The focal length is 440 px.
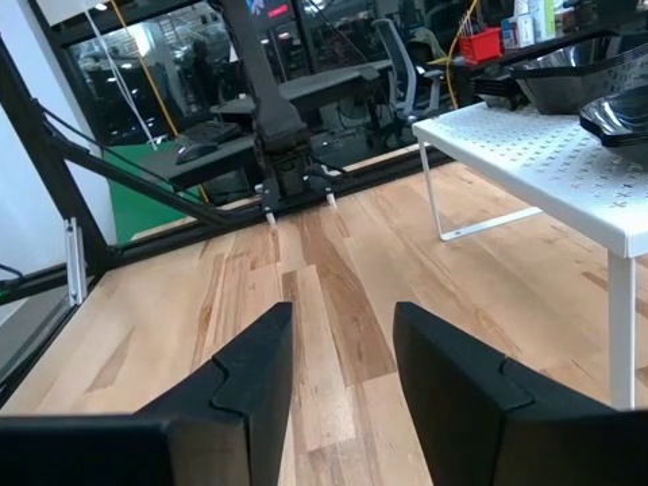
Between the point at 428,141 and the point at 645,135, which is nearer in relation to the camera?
the point at 645,135

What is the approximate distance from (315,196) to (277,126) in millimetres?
134

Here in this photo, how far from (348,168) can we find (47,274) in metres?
0.596

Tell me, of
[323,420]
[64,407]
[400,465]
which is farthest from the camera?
[64,407]

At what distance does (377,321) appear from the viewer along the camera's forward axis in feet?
1.333

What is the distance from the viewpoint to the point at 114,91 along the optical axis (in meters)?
3.470

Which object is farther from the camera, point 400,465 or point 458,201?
point 458,201

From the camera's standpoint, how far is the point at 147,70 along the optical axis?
339.3 cm

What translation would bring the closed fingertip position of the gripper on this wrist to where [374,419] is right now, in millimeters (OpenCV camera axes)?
(28, 103, 196)

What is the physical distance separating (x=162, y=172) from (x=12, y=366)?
0.778 m

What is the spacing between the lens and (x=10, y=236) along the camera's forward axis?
2254 millimetres

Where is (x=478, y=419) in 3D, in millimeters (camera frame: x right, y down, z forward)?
(23, 26, 66)

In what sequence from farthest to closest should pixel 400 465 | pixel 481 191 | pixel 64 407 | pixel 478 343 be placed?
1. pixel 481 191
2. pixel 64 407
3. pixel 400 465
4. pixel 478 343

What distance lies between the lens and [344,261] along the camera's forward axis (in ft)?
1.762

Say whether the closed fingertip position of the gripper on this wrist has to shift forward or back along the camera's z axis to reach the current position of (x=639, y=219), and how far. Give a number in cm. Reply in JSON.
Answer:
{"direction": "forward", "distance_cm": 7.5}

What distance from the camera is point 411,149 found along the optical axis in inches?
33.74

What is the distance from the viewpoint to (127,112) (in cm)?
352.6

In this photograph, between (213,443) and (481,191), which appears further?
(481,191)

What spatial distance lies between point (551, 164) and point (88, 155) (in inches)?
26.49

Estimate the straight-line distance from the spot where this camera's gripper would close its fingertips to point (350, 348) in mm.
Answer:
283

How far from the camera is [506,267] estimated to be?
427 mm

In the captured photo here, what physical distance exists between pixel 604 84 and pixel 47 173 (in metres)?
0.732

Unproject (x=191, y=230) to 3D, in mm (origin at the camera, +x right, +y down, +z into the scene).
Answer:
(-240, -23, 787)

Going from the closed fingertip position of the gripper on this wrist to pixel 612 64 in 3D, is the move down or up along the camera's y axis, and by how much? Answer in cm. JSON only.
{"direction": "up", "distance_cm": 13.6}

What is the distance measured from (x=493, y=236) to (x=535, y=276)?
0.092 meters

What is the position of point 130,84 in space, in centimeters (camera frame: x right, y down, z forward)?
(-154.7, -126.7, 344.5)

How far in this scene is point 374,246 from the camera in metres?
0.548
